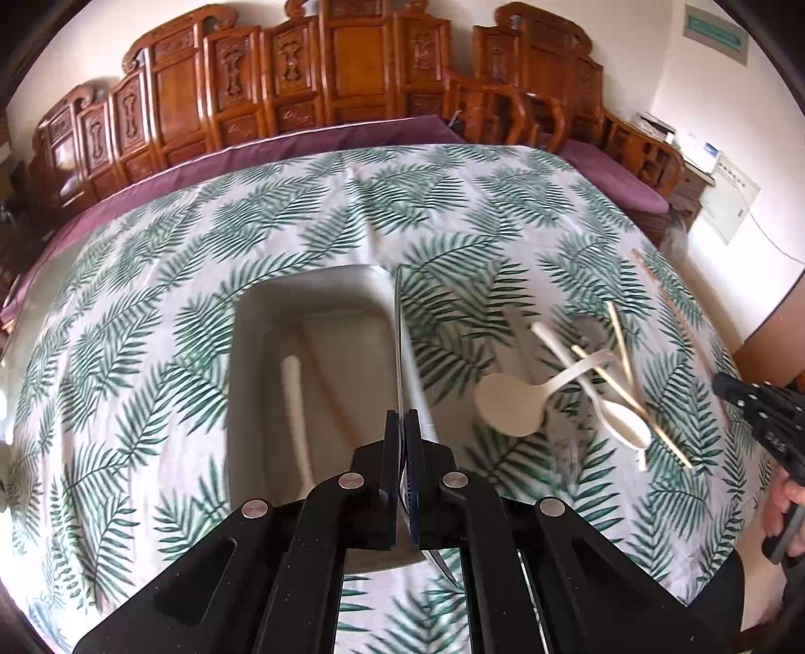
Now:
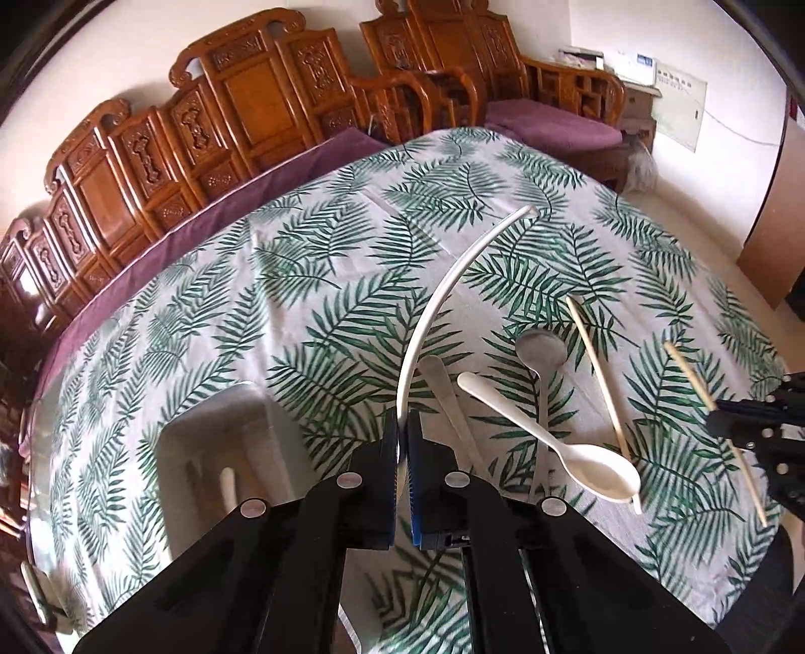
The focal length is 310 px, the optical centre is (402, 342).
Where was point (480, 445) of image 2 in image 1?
[542, 379]
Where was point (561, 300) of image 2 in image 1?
[606, 303]
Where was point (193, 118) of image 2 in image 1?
[292, 51]
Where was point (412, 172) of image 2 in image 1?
[500, 171]
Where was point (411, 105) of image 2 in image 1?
[502, 116]
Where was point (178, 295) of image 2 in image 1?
[258, 194]
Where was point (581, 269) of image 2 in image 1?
[622, 289]
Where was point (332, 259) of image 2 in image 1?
[429, 211]
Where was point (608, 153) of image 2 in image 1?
[650, 218]
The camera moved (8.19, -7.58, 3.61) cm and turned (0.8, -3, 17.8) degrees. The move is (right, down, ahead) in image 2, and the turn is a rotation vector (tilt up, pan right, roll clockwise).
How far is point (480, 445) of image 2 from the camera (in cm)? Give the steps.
In image 1: (542, 379)
Lens distortion: too large to triangulate
Depth ~ 20.1 cm
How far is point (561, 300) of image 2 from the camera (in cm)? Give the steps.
In image 1: (606, 303)
Lens distortion: too large to triangulate
Depth ~ 25.5 cm
